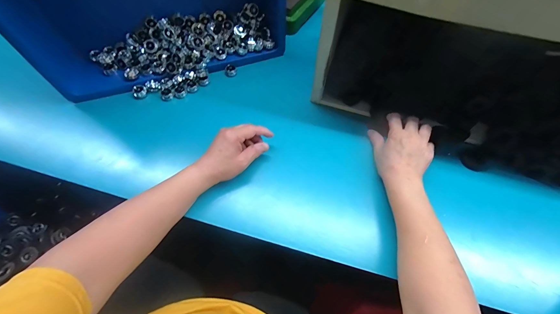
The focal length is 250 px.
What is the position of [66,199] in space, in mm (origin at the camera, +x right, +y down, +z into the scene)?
(-592, 117, 711)

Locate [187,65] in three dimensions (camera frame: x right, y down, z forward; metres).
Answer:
(-0.191, -0.191, 0.531)

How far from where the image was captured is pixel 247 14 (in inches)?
22.26

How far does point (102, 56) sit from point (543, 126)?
33.90 inches

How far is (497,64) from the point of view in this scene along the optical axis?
1.354ft

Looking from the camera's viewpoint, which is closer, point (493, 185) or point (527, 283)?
point (527, 283)

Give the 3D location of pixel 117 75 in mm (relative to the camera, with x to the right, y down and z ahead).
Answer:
(-340, -170, 537)

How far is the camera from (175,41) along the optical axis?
0.539 metres

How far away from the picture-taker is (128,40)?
21.06 inches

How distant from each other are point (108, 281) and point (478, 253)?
541mm

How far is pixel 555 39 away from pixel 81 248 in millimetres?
627

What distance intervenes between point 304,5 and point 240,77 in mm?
256

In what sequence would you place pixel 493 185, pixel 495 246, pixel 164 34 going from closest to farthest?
pixel 495 246 → pixel 493 185 → pixel 164 34

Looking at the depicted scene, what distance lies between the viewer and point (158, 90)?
1.763 ft

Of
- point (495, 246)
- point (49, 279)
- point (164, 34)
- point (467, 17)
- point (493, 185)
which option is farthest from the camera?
point (164, 34)

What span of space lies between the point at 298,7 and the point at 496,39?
0.410 metres

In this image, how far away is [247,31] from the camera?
1.860 ft

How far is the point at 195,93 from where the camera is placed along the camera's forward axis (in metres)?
0.538

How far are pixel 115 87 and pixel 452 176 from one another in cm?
68.4

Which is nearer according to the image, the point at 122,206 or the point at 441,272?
the point at 441,272

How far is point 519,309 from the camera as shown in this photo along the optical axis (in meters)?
0.337

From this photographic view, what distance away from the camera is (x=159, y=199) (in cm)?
36.5

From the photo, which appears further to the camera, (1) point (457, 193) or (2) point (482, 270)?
(1) point (457, 193)
